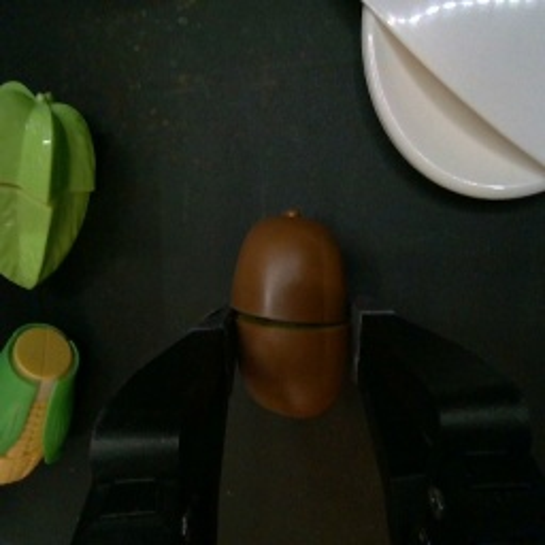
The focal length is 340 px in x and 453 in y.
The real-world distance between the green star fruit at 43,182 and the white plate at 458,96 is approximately 179 mm.
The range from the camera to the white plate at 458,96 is 136 mm.
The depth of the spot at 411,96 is 140 mm.
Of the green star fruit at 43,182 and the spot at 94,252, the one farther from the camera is the spot at 94,252.
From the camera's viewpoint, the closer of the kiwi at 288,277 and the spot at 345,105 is the kiwi at 288,277.
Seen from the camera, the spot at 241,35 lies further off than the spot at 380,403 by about 47 mm.
